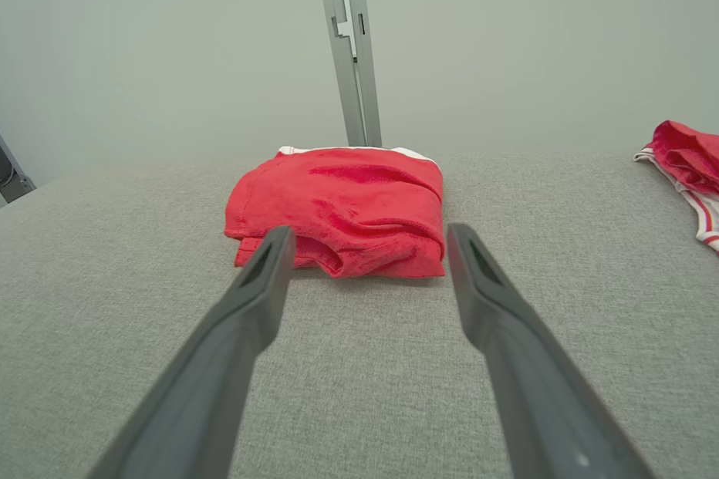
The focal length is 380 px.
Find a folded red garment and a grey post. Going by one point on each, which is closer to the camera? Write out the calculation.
Folded red garment: pixel (341, 200), depth ~ 28.2 cm
Grey post: pixel (342, 42), depth ~ 72.6 cm
Depths: 28.2 < 72.6
Closer to the camera: folded red garment
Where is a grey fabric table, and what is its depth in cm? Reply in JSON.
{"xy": [18, 332], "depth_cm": 28.9}
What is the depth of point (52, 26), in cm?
83.3
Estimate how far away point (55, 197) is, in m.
0.517
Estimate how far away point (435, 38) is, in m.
0.684
